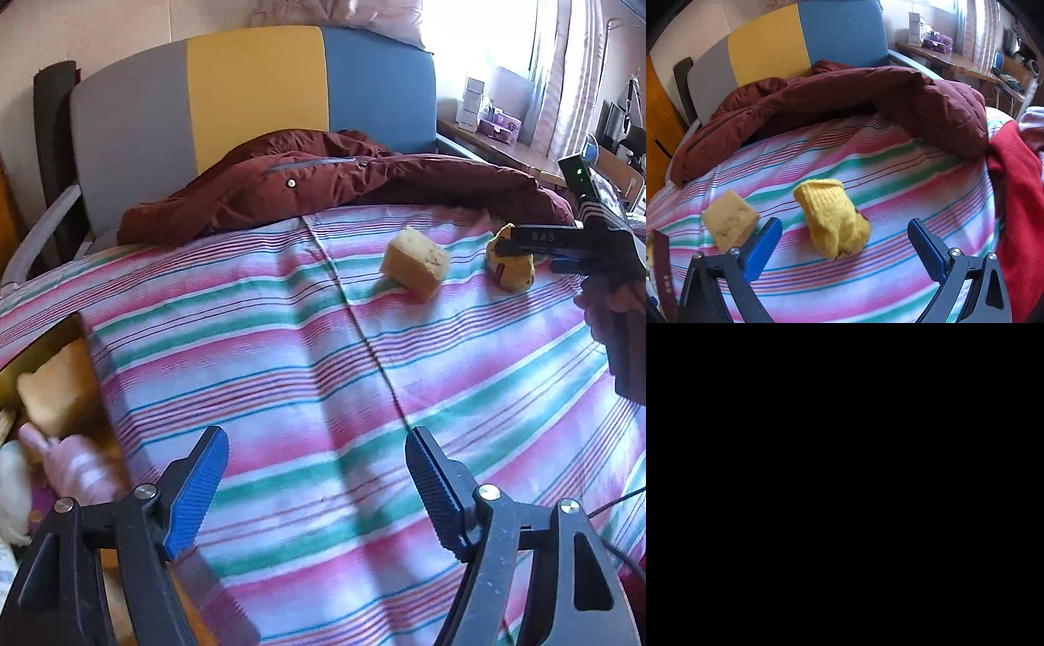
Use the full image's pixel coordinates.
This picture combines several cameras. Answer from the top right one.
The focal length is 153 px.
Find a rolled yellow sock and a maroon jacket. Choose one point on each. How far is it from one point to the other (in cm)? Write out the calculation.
Rolled yellow sock: at (835, 219), depth: about 10.7 cm
Maroon jacket: at (845, 99), depth: about 19.6 cm
Offset in the image plane: about 13.8 cm
Depth offset = 19.6 - 10.7 = 8.9 cm
Straight-line distance = sqrt(offset in the image plane^2 + depth offset^2) = sqrt(13.8^2 + 8.9^2) = 16.4 cm
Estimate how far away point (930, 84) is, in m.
0.137
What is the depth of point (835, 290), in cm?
11.9
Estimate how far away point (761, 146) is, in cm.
23.9
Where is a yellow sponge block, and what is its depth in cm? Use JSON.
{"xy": [729, 219], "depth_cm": 13.3}
